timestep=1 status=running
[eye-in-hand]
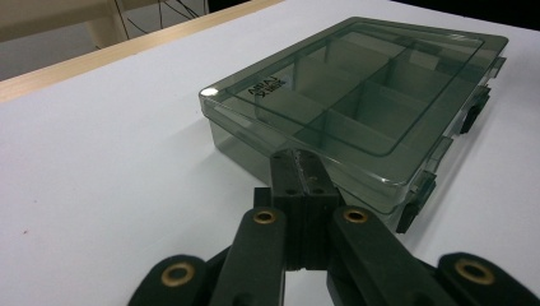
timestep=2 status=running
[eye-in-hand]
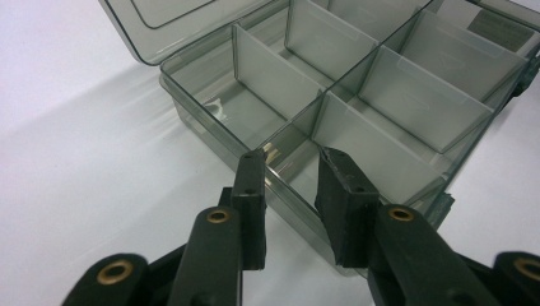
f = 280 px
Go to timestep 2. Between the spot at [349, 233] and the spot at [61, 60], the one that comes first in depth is the spot at [349, 233].
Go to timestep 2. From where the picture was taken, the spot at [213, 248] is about 6 cm away.
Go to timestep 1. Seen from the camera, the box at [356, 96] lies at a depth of 20 cm.
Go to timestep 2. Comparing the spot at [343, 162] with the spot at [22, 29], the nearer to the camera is the spot at [343, 162].
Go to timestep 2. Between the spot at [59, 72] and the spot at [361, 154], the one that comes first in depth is the spot at [361, 154].
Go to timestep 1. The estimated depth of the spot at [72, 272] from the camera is 14 cm.
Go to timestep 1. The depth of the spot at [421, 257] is 15 cm.
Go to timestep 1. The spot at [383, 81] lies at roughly 23 cm from the camera.
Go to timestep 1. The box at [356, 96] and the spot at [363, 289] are 17 cm apart.
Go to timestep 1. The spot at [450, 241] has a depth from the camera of 16 cm.
